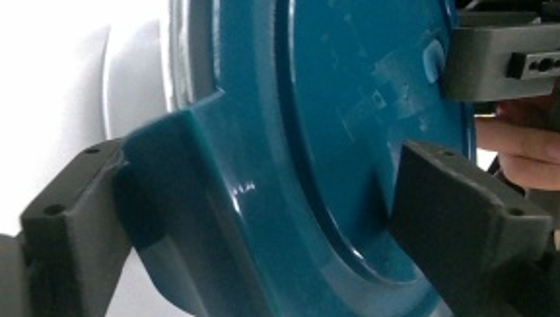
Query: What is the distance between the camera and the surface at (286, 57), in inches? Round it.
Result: It's roughly 3 inches from the lens.
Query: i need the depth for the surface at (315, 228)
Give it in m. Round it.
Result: 0.09 metres.
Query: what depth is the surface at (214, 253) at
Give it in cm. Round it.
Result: Estimated at 7 centimetres.
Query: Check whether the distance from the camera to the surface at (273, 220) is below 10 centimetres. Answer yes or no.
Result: Yes.
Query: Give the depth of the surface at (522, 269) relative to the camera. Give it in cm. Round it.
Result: It's about 8 centimetres away.
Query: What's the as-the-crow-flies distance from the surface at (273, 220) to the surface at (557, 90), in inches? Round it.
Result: 7 inches or so.
